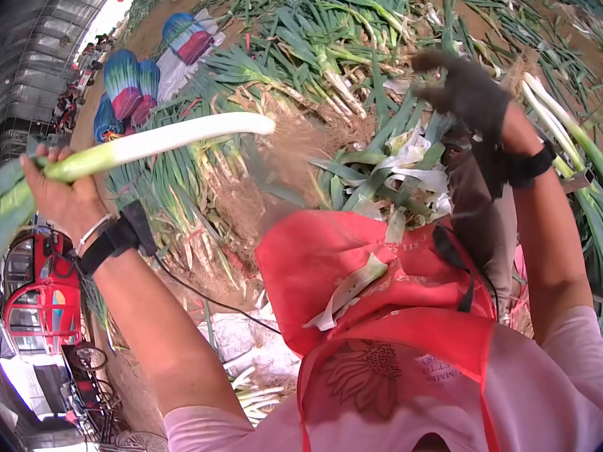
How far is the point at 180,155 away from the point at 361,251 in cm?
95.1

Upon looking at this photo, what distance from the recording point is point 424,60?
20.5 centimetres

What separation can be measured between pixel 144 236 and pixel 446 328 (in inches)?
13.67

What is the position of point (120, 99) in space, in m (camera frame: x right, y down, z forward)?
(-1.459, -0.995, 1.341)

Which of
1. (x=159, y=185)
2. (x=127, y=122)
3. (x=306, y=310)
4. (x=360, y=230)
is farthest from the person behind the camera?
(x=127, y=122)

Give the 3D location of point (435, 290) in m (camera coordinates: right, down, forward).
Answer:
(0.192, 0.095, 0.303)

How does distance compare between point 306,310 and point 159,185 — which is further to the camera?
point 159,185

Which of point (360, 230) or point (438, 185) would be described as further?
point (438, 185)

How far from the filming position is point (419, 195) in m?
0.618

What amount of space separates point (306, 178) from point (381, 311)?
0.560 meters

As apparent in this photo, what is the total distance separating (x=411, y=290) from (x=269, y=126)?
0.309 metres

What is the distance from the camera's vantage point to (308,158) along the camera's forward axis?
2.559ft

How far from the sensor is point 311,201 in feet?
2.562

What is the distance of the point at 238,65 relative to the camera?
93.9 centimetres

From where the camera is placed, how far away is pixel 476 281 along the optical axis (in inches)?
12.49

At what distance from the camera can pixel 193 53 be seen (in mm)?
1308

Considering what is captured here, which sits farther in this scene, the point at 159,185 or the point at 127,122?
the point at 127,122

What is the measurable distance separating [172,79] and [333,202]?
1.828m

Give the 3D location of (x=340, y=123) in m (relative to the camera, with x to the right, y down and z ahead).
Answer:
(0.135, -0.360, 0.794)

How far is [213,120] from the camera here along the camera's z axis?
0.941ft

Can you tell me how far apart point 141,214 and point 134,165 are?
1277mm

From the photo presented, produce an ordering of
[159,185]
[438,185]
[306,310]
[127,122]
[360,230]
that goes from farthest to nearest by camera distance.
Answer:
[127,122], [159,185], [438,185], [360,230], [306,310]

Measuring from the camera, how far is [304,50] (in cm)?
75.4
